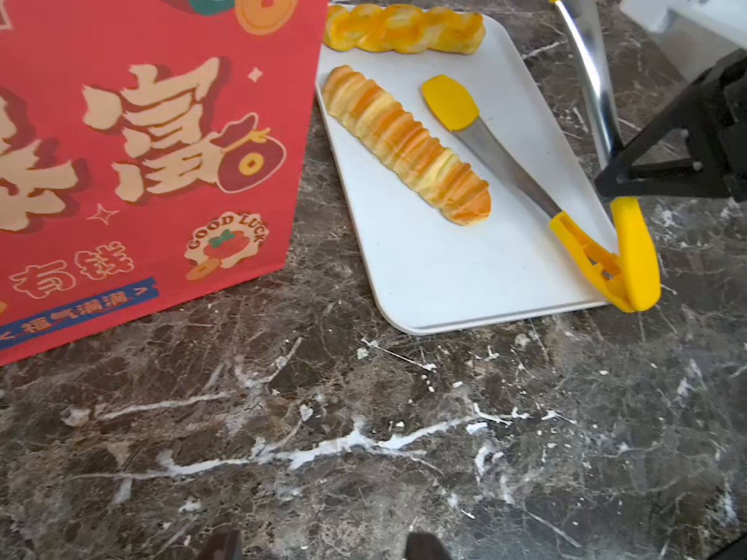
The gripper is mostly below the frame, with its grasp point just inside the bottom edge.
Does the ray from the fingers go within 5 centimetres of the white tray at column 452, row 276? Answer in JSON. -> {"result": false}
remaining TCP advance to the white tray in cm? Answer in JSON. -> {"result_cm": 28.1}
